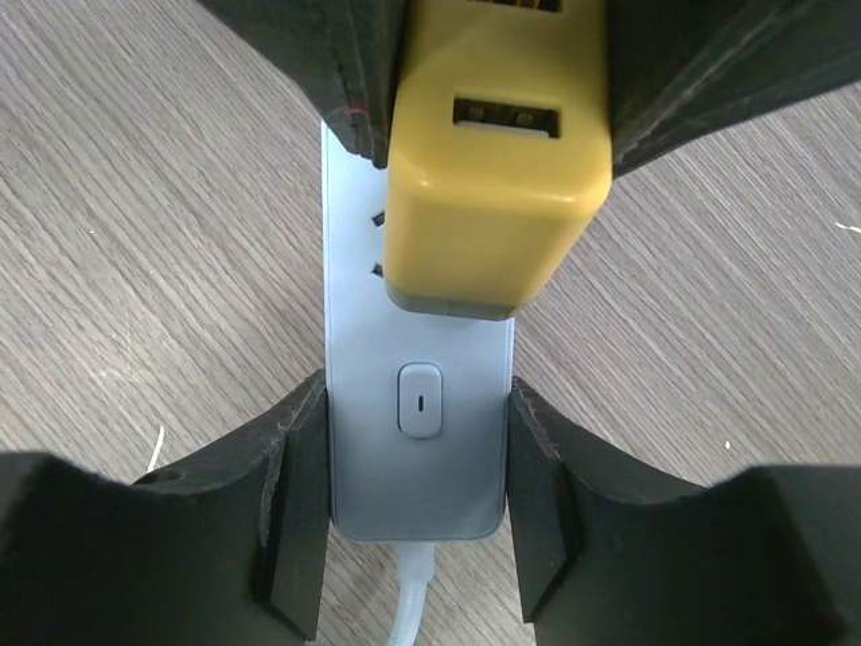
Which way, up or down in the image, would the yellow USB plug have to slide to end up at the small light-grey power strip? Answer: Down
What is the depth of the yellow USB plug relative to the small light-grey power strip, as seen from the camera: farther or closer? Answer: Closer
